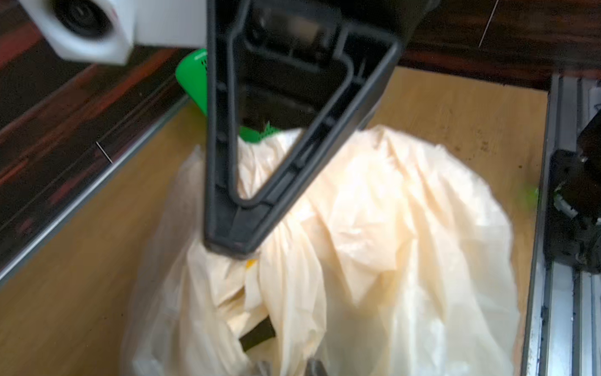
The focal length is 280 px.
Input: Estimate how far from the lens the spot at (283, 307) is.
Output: 3.4 in.
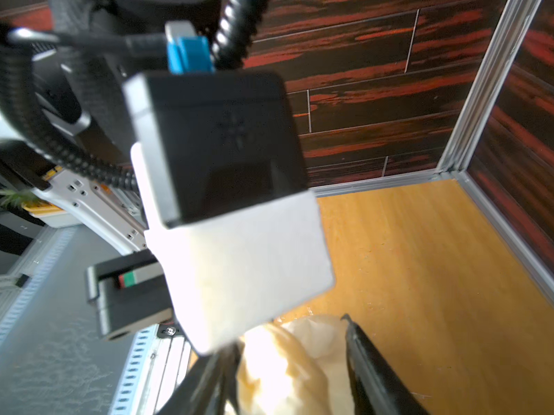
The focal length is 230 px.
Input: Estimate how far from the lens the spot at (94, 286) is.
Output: 3.8 in.
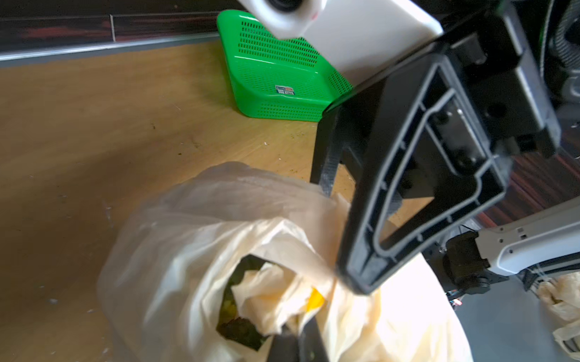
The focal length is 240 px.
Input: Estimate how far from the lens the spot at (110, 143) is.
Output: 14.9 in.
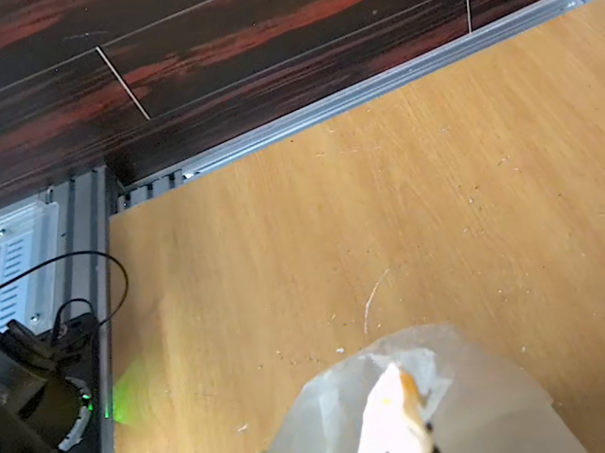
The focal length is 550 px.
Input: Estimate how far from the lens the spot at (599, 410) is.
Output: 16.1 in.
